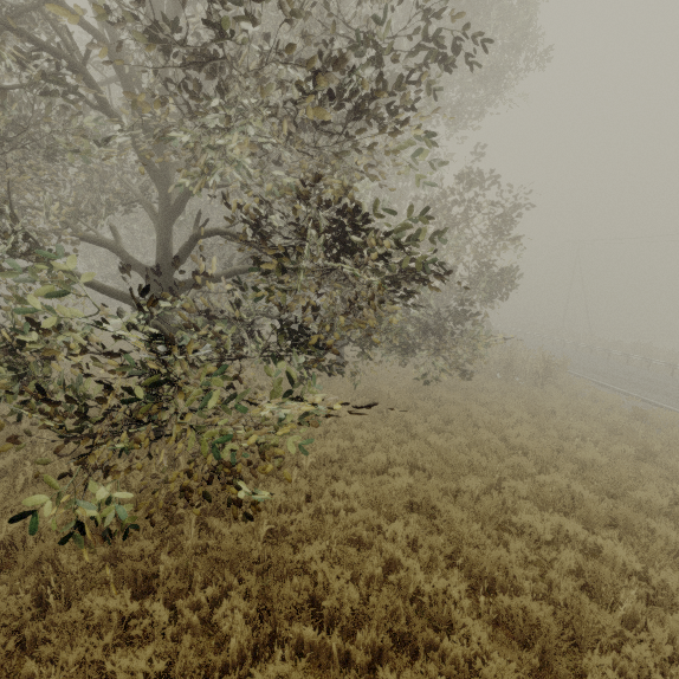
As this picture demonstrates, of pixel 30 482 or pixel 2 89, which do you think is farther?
pixel 30 482

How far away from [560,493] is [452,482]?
7.50 feet

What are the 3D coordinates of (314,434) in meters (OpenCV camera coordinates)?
(-0.68, 2.52, 9.91)

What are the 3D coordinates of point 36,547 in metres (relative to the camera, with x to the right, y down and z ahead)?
(-3.84, 2.63, 4.67)

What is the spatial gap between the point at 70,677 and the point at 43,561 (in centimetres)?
170

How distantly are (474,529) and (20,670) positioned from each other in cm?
610

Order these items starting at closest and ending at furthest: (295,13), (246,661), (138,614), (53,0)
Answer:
(295,13), (246,661), (138,614), (53,0)

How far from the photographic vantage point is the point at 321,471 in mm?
8126

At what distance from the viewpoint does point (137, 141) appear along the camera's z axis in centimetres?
513

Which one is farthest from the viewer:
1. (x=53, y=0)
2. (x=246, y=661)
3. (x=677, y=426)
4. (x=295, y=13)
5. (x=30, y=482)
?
(x=677, y=426)

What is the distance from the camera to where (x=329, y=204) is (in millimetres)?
4498

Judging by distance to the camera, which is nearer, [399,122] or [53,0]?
[399,122]

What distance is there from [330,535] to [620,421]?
1180cm

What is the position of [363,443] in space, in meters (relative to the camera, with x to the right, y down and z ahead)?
(0.62, 2.70, 9.77)

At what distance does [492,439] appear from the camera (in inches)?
432

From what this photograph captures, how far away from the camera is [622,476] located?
27.8 ft

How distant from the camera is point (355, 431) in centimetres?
987

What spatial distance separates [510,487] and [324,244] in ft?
22.0

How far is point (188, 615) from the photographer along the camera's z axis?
173 inches

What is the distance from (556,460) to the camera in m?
9.39

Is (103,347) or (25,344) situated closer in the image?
(103,347)

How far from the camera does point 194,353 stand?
11.7 ft

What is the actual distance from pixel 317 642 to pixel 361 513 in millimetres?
2349
